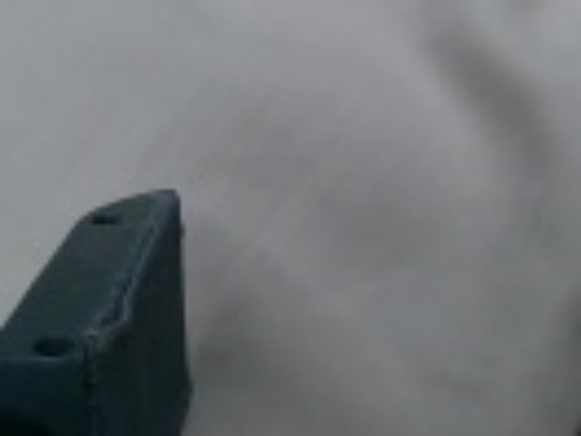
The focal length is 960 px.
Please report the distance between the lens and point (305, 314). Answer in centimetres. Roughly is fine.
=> 10 cm
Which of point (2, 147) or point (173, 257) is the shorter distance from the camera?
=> Point (173, 257)
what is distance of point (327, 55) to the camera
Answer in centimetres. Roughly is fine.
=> 13 cm
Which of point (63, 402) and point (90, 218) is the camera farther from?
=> Point (90, 218)
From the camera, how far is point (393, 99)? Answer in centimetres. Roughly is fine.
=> 12 cm
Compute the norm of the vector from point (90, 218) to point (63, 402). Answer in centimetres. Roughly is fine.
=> 3 cm
